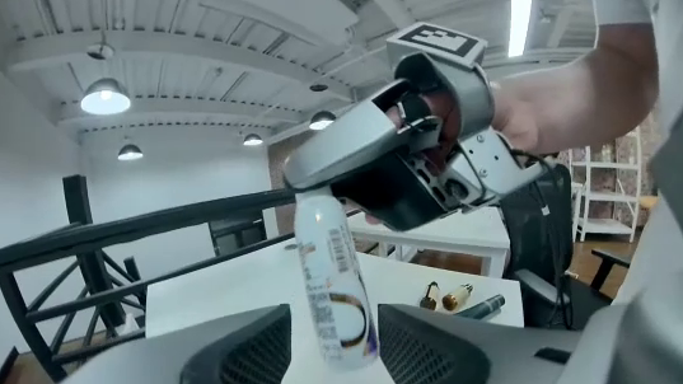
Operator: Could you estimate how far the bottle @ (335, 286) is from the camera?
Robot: ~4.7 in
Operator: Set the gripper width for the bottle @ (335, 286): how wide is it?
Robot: ~1.5 in
